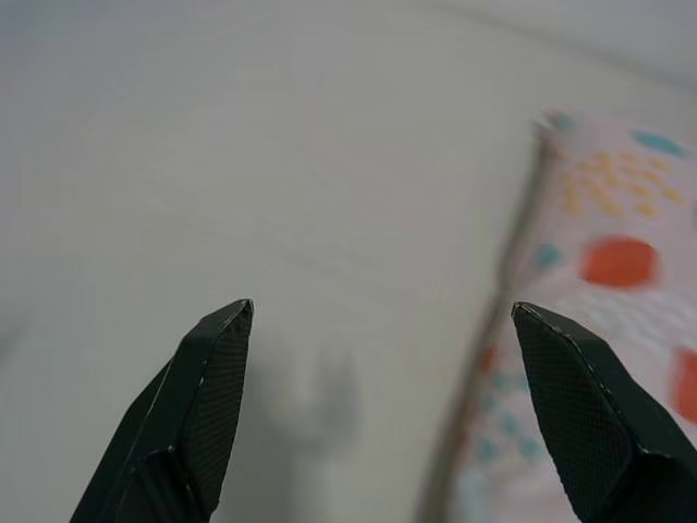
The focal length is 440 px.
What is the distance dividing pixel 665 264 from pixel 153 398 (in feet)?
1.270

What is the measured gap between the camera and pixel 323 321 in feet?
1.295

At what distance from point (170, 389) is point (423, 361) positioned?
332 millimetres

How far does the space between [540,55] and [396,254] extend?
563 millimetres

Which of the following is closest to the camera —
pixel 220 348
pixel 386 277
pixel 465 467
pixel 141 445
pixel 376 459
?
pixel 141 445

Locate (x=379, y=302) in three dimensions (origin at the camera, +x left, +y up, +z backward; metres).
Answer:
(-0.031, -0.040, -0.415)

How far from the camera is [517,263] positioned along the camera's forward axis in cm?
41.9

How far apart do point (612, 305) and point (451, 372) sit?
0.445 ft

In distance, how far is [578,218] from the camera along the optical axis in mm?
396

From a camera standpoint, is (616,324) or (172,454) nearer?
(172,454)

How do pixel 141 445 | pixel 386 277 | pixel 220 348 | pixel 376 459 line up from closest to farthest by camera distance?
pixel 141 445 < pixel 220 348 < pixel 376 459 < pixel 386 277

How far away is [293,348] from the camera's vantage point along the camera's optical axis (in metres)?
0.377

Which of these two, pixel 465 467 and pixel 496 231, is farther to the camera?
pixel 496 231

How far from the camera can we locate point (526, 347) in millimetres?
108

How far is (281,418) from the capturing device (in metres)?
0.343

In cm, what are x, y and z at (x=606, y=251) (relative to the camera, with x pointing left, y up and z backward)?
(-21.1, 0.7, -36.0)

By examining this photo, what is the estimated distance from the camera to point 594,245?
1.206 feet

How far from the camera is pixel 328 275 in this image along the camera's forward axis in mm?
424

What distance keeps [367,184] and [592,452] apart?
1.445ft

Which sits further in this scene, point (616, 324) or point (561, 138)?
point (561, 138)

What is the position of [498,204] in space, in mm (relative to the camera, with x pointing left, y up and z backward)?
(-175, 64, -509)

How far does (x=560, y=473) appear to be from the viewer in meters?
0.089

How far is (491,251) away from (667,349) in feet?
0.629
